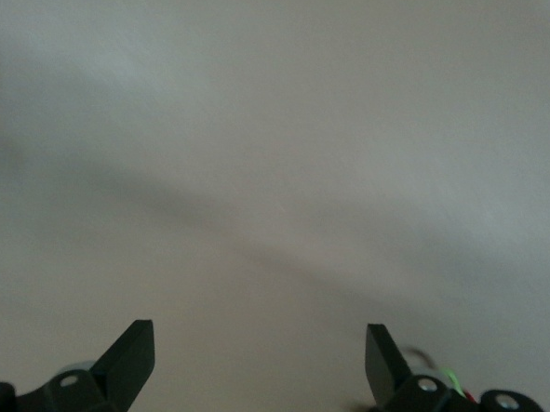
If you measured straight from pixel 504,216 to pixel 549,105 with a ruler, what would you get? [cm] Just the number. 10.6
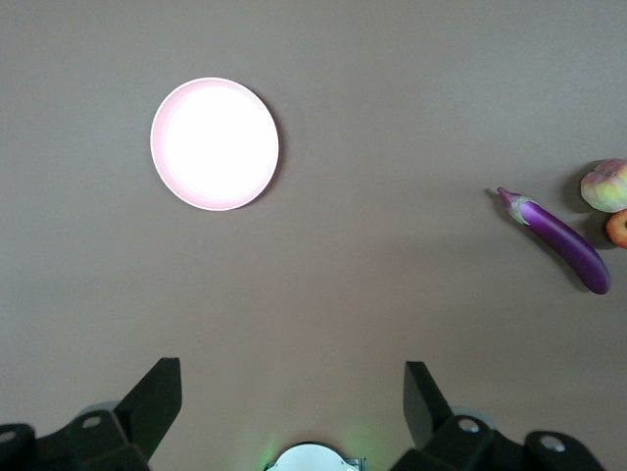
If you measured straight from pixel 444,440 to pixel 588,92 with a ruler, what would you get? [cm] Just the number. 65.7
